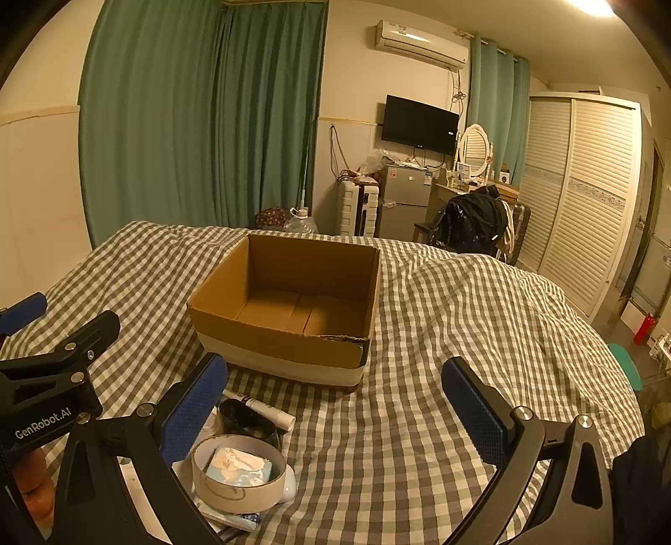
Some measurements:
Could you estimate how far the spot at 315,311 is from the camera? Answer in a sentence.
The camera is 43.0 cm from the spot at 315,311.

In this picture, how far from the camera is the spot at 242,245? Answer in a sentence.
Its depth is about 39.6 cm.

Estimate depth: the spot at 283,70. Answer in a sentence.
It's about 169.8 cm away.

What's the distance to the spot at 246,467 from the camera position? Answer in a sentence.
The spot at 246,467 sits about 17.0 cm away.

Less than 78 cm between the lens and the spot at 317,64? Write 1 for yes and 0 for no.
0

